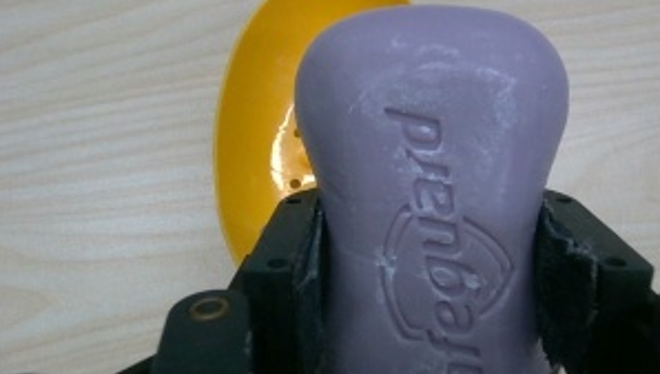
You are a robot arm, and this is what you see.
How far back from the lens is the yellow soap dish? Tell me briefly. 0.171 m.
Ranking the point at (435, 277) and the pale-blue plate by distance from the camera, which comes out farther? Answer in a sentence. This image doesn't seem to have a pale-blue plate in it.
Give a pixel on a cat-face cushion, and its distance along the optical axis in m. I can't find the cat-face cushion in this picture.
